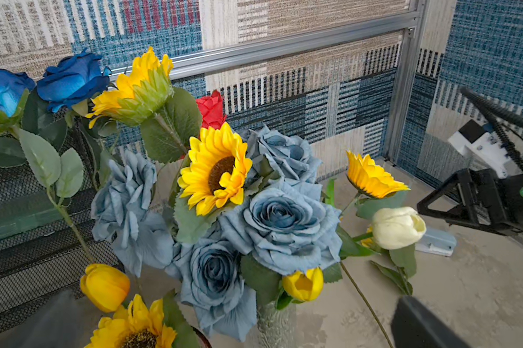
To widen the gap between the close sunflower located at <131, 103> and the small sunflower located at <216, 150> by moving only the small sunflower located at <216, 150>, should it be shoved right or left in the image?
right
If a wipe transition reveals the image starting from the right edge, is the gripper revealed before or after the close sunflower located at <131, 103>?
before
